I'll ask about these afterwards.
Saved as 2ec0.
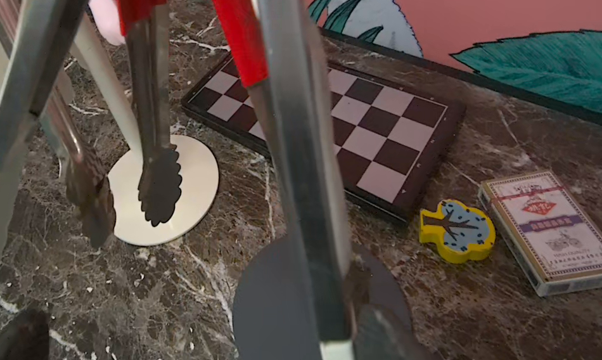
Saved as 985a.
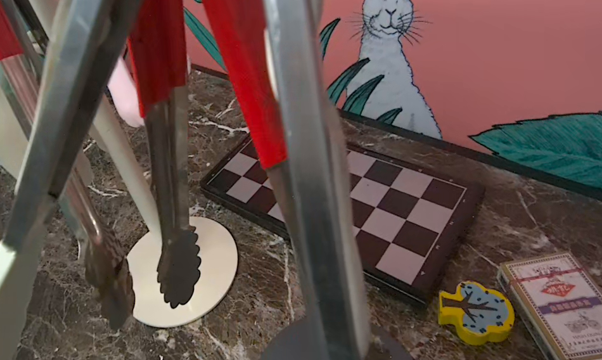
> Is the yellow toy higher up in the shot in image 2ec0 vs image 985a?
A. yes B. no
A.
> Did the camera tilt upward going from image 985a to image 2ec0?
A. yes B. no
B.
